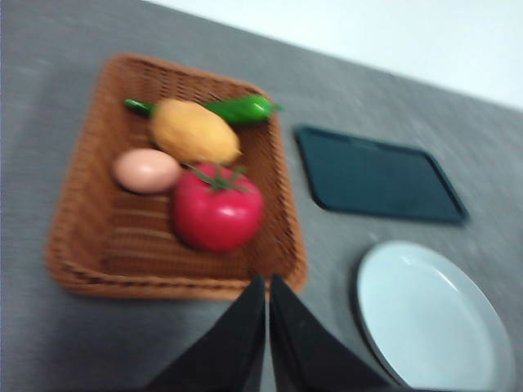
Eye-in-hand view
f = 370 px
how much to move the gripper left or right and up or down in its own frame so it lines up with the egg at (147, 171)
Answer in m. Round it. 0.11 metres to the left, 0.03 metres down
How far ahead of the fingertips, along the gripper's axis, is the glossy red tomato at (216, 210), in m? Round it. around 0.17 metres
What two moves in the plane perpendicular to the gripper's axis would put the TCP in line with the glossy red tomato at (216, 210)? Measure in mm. 42 millimetres to the left, 45 millimetres down
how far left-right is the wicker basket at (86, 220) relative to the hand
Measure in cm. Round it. 14 centimetres to the left
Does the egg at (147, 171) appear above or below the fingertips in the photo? above
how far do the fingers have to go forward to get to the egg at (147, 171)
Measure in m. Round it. around 0.22 metres
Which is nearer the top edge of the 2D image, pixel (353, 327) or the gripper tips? the gripper tips
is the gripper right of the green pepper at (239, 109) yes
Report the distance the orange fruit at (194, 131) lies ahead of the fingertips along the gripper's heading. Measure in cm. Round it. around 26 centimetres
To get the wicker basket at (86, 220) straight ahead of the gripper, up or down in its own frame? down
